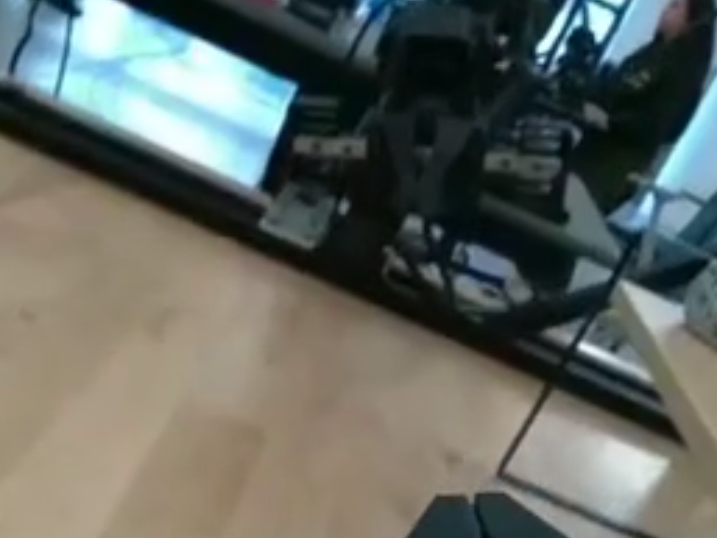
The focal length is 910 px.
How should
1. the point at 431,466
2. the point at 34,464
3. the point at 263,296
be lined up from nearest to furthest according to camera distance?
the point at 34,464 < the point at 431,466 < the point at 263,296

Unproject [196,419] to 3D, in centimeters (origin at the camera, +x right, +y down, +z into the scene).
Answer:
(-8.7, 8.2, 48.4)

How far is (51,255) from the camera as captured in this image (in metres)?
0.596

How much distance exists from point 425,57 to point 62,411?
33.9 cm

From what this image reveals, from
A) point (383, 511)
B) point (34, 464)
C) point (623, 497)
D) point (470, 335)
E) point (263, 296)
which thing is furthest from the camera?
point (470, 335)

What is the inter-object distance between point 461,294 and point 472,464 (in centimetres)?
27.0

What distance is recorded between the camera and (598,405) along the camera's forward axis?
787 millimetres

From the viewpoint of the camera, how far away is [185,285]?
2.098ft

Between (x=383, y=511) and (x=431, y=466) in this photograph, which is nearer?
(x=383, y=511)

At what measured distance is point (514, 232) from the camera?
1100mm

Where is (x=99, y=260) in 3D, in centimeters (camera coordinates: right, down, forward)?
(-17.5, -0.4, 61.9)

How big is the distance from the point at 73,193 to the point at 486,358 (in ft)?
1.190

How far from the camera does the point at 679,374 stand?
1.300 feet

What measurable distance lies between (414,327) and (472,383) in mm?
84

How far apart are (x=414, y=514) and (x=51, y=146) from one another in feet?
1.523

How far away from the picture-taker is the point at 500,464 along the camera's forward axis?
1.935 ft

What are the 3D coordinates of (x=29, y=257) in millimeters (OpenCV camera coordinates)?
(-207, -6, 577)

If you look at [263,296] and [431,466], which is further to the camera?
[263,296]

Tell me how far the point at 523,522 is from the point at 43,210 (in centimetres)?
61.8

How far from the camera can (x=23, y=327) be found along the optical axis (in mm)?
494

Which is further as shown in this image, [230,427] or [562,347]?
[562,347]

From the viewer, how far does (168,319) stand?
0.581m

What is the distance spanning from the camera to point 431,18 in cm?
61.7
